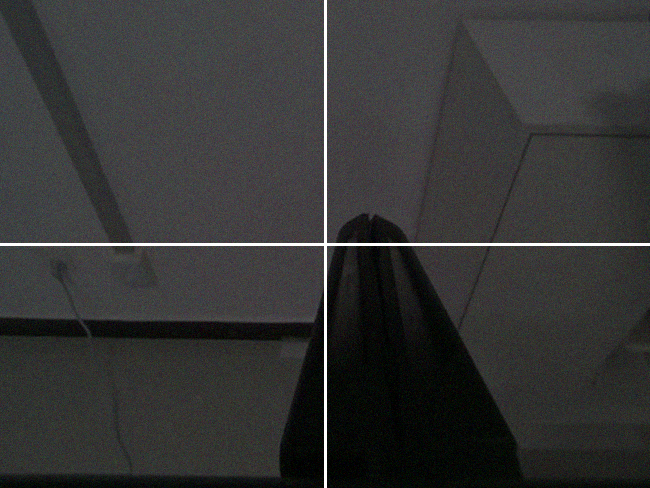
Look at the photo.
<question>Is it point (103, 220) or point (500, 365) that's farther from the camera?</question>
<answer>point (103, 220)</answer>
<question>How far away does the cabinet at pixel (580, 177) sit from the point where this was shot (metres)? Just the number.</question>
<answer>0.412</answer>
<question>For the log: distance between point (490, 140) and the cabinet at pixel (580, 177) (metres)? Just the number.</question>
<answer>0.094</answer>
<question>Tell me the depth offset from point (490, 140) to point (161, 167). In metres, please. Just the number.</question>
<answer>0.295</answer>
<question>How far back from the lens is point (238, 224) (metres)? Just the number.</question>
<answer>0.844</answer>
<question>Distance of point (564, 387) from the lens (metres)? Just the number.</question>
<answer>0.737</answer>
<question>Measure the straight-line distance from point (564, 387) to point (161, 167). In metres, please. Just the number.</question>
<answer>0.774</answer>
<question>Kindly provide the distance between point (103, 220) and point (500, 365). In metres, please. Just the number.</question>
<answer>0.723</answer>
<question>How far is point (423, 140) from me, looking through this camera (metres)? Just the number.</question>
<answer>0.711</answer>
